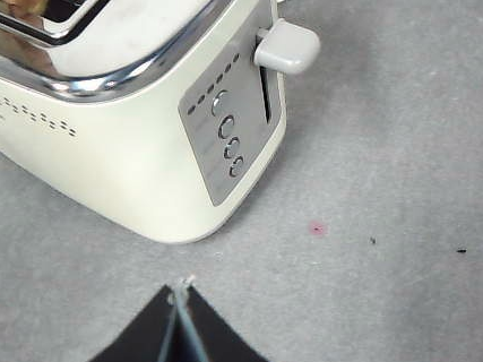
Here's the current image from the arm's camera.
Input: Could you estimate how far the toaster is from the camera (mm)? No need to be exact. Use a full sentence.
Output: From where the picture was taken, the toaster is about 225 mm away.
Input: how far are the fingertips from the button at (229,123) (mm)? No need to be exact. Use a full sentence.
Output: From the fingertips, the distance to the button at (229,123) comes to 170 mm.
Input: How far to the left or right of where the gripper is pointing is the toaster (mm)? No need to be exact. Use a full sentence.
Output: In the left-right direction, the toaster is displaced from the claw by 22 mm to the left.
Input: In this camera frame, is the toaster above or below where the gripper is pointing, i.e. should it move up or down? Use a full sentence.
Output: To point right at the toaster, the image-frame shift for the gripper is up.
